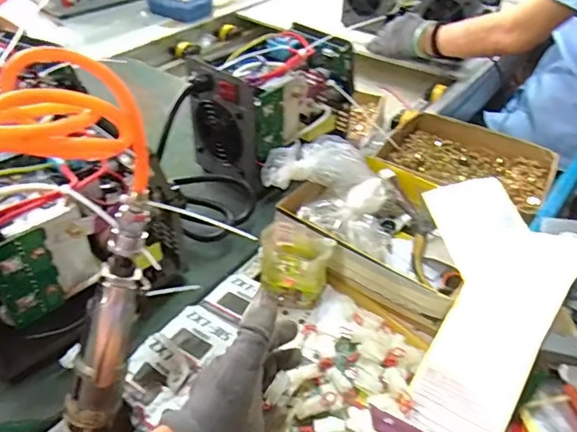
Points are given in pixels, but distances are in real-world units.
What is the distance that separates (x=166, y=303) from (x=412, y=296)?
255mm

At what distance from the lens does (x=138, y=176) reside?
0.361 meters

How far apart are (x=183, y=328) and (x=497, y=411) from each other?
29.7 cm

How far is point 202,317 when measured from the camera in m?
0.538

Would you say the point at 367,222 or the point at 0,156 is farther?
the point at 367,222

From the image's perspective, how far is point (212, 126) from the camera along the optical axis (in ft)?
2.214

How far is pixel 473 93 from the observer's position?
1043 millimetres

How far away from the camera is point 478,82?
103.8cm

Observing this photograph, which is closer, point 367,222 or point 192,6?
point 367,222

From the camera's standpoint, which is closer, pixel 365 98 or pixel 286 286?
pixel 286 286

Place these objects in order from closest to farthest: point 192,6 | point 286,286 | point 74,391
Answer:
point 74,391
point 286,286
point 192,6

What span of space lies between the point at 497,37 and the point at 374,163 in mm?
404

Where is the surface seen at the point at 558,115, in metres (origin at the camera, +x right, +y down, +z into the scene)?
(0.506, -0.188, 0.977)

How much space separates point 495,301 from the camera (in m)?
0.471

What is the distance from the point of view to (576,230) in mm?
497

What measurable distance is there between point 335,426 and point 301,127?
1.379ft

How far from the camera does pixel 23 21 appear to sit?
116.7cm

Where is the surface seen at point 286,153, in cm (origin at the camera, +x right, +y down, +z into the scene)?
(-0.2, -7.0, 58.3)

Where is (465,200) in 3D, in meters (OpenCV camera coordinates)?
(0.193, -0.017, 0.569)

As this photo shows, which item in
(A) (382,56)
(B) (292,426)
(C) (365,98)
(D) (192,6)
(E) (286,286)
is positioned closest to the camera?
(B) (292,426)

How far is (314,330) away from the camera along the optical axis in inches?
20.48

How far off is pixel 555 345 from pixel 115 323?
0.343 metres

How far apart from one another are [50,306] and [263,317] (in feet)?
0.734
